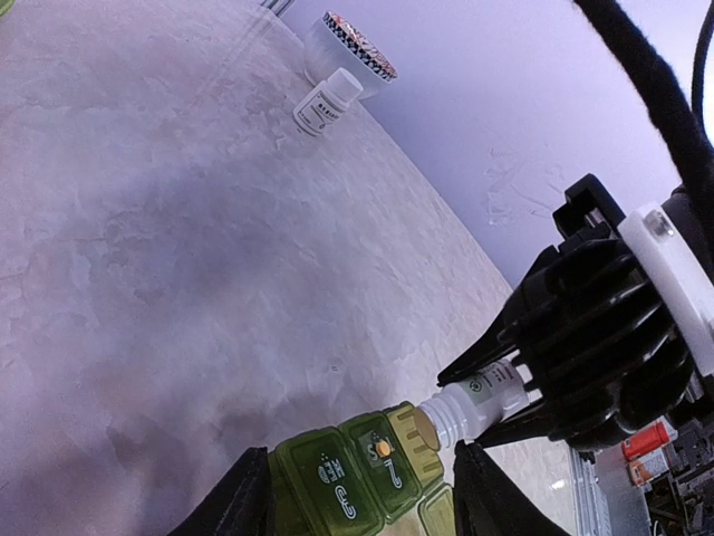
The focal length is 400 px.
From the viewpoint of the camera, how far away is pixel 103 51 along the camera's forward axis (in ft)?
0.572

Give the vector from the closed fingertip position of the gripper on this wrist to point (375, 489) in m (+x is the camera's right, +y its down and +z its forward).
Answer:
(0.004, 0.021, 0.020)

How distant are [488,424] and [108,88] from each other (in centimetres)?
24.6

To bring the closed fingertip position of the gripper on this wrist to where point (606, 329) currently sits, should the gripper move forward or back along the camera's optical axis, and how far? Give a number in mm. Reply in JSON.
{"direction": "back", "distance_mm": 39}

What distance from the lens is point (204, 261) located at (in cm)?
15.9

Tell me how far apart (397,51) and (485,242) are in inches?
14.06

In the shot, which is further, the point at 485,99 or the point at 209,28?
the point at 485,99

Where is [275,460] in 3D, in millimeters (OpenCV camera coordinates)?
(-24, 55, 103)

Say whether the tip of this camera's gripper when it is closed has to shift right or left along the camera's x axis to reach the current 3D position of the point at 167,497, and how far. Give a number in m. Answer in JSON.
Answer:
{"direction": "left", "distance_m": 0.057}

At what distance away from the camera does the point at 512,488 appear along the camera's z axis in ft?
0.224

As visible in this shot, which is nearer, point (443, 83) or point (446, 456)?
point (446, 456)

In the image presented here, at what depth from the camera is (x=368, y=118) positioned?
20.68 inches

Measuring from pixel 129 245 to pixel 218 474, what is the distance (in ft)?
0.291

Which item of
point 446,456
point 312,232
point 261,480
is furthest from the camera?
point 312,232

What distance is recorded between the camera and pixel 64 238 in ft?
0.363

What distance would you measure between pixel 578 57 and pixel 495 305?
0.422 m

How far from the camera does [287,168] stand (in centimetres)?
26.2

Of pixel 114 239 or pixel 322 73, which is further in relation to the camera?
pixel 322 73

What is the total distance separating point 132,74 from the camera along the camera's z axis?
0.612 ft

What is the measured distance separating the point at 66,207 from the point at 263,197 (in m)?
0.119

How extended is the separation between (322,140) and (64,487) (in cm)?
32.8

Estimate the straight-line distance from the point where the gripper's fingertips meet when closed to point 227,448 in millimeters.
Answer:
52

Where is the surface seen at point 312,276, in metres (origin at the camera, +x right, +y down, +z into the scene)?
(-0.025, 0.004, 0.213)

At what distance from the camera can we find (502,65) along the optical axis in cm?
53.9

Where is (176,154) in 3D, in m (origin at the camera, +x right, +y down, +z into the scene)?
(-0.093, -0.058, 0.181)

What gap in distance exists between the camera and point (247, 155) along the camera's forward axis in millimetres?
232

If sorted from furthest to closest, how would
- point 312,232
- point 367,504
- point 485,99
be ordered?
point 485,99 > point 312,232 > point 367,504
